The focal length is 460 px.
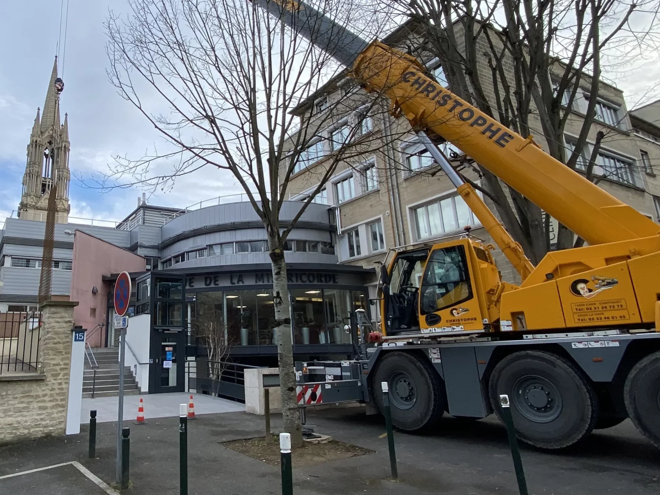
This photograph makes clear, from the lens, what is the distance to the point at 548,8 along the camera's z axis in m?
10.5

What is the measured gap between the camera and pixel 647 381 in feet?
23.8

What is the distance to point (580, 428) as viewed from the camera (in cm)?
772

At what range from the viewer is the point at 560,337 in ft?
26.0

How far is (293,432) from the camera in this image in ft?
26.1

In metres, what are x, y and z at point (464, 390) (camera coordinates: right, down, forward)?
(2.14, 2.44, 8.76)

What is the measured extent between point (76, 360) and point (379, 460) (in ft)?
18.4

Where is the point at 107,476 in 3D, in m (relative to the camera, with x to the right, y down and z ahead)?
(-3.07, 3.15, 5.89)

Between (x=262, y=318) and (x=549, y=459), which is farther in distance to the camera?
(x=262, y=318)

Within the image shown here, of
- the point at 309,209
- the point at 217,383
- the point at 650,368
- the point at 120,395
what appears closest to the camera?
the point at 120,395

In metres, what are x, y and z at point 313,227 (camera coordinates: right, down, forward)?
(-1.39, -1.31, 29.68)

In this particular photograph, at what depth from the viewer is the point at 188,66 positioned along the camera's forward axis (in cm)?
781

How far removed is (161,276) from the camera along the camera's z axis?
57.6ft

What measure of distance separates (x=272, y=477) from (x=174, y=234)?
3134cm

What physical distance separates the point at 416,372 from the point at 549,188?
3.94 m

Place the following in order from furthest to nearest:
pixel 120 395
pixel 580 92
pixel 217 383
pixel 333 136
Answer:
pixel 580 92
pixel 217 383
pixel 333 136
pixel 120 395

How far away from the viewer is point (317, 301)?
72.7 ft

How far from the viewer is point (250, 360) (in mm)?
19558

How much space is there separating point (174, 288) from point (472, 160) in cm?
1231

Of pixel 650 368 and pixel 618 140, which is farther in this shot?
pixel 618 140

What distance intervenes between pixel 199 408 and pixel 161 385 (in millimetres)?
4885

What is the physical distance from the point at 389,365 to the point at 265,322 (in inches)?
417

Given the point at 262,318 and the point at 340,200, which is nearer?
the point at 262,318
